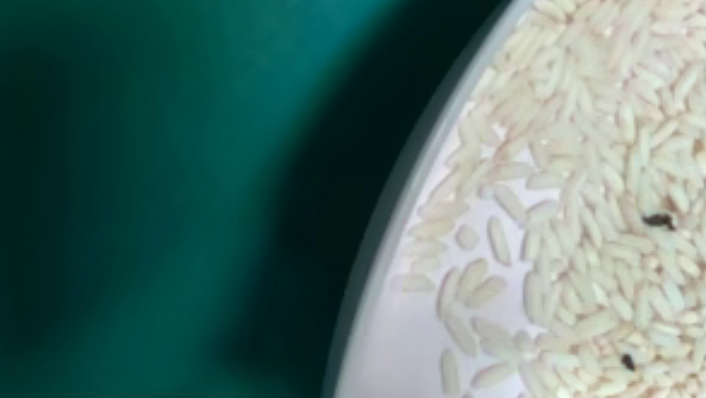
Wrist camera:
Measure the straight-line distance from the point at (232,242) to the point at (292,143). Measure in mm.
17 millimeters.
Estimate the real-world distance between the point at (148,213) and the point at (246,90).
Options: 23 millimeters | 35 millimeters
23 millimeters
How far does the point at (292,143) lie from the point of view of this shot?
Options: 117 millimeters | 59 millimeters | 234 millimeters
117 millimeters
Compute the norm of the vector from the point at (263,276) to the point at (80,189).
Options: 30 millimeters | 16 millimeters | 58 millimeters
30 millimeters
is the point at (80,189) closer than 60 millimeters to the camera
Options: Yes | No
No
